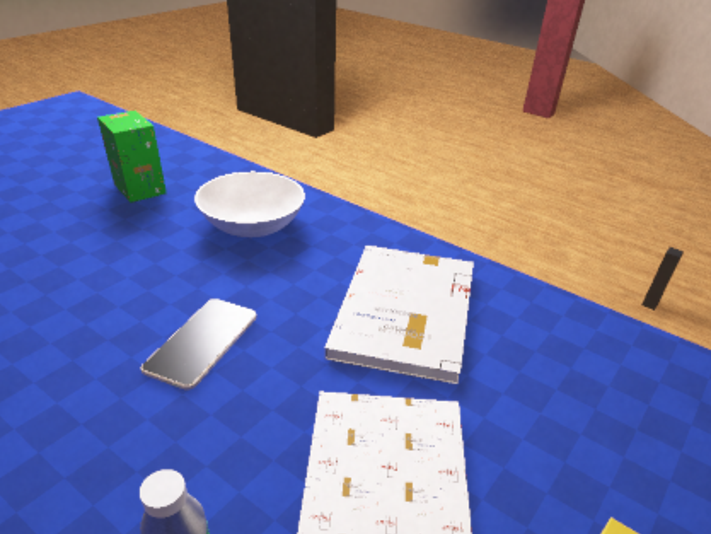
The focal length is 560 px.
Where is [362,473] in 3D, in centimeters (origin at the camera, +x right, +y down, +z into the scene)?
(0.7, 20.3, 53.2)

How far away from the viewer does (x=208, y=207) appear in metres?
0.939

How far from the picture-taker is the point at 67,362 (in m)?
0.669

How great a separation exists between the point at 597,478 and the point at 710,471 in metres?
0.126

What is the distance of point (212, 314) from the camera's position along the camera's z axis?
2.432 feet

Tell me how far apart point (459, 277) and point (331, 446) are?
0.356m

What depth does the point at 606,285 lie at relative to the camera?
2.072 meters

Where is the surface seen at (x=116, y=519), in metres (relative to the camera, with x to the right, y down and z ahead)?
(-0.223, 0.236, 0.503)

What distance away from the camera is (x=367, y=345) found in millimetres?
687

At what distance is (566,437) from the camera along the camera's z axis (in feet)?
1.978

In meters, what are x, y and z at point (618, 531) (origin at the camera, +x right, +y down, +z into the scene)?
(0.158, 0.158, 0.319)

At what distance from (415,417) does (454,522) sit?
0.127 metres

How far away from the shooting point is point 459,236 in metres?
2.322

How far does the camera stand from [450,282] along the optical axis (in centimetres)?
80.5

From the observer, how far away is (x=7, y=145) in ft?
3.835
